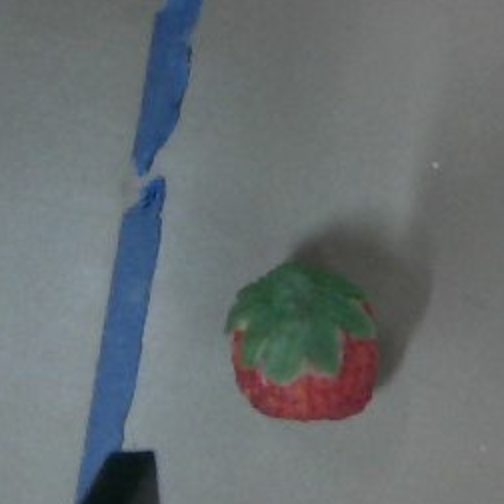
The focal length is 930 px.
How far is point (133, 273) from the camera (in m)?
0.21
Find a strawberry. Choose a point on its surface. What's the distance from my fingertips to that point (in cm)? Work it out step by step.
Where the fingertips would meet: at (434, 467), depth ~ 16.0 cm
Strawberry: at (303, 325), depth ~ 18.5 cm
Ahead = object depth - fingertip depth = 18.5 - 16.0 = 2.5 cm
Right of the fingertips ~ -2.4 cm
Down from the fingertips ~ -2.0 cm
Distance = sqrt(ahead**2 + right**2 + down**2) = sqrt(2.5**2 + (-2.4)**2 + (-2.0)**2) = 4.0 cm
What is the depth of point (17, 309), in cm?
21.9
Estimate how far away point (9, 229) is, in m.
0.22
